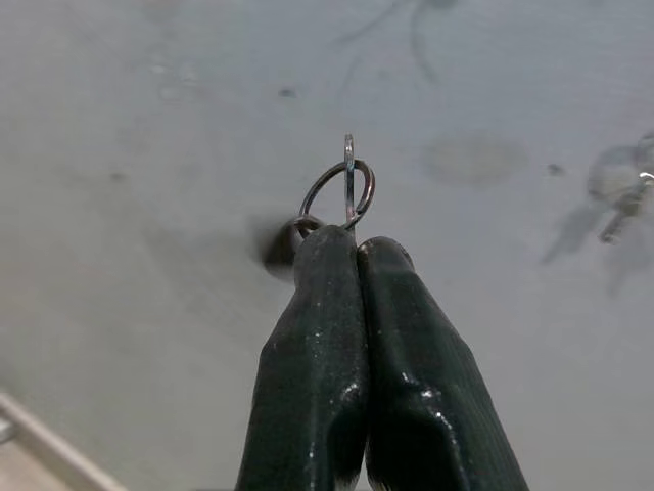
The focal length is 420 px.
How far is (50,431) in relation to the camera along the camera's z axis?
2.609 ft

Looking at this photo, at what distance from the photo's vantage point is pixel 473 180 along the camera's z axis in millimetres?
337

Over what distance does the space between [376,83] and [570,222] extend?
19.0 centimetres

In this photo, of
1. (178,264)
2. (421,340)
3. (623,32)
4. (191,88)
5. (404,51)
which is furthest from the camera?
(178,264)

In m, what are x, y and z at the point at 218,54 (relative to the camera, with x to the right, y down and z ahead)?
(-0.103, -0.180, 0.398)

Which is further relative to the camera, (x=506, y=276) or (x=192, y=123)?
(x=192, y=123)

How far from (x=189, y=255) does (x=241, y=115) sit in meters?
0.179

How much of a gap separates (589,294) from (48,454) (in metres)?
0.956

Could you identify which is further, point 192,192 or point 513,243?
point 192,192

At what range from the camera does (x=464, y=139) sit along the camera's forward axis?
0.331 meters

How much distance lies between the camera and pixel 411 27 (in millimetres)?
324

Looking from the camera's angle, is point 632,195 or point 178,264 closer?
point 632,195

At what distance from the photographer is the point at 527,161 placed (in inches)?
12.50

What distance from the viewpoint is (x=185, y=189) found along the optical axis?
1.507 feet

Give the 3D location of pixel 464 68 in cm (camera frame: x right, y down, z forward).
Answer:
(10.7, -13.4, 31.7)

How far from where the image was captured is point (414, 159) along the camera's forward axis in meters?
0.350

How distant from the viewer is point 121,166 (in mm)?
491

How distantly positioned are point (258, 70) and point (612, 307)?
0.363 m

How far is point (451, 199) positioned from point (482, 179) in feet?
0.098

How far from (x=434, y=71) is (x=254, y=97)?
0.168 meters

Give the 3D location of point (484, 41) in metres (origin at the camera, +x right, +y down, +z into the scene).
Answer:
(0.119, -0.149, 0.307)

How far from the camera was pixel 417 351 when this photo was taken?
0.060m

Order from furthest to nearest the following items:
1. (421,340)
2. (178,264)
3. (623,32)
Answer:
(178,264) > (623,32) > (421,340)
